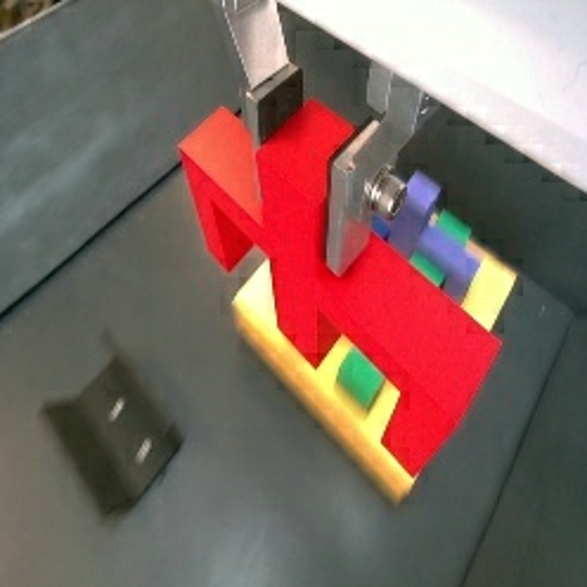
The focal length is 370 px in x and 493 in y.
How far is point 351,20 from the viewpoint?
0.244 feet

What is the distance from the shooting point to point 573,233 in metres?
0.417

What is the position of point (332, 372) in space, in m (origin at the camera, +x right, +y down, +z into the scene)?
(0.039, 0.060, 0.374)

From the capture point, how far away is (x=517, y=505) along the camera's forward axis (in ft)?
1.168

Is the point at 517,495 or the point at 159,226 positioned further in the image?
the point at 159,226

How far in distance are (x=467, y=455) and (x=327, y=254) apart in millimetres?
346

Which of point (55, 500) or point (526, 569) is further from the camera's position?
point (55, 500)

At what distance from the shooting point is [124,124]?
1.744ft

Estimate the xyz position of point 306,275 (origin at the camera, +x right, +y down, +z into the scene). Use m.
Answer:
(0.005, -0.005, 0.149)

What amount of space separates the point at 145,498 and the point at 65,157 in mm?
356

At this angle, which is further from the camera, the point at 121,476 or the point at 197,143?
the point at 121,476

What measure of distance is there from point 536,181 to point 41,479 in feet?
1.944

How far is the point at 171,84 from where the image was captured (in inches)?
22.31

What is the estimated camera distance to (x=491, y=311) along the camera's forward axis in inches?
15.95

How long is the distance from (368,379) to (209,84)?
0.455m

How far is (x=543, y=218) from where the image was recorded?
43.3 cm

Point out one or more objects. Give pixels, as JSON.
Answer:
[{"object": "yellow board", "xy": [308, 365]}]

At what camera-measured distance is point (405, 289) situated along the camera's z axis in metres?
0.142
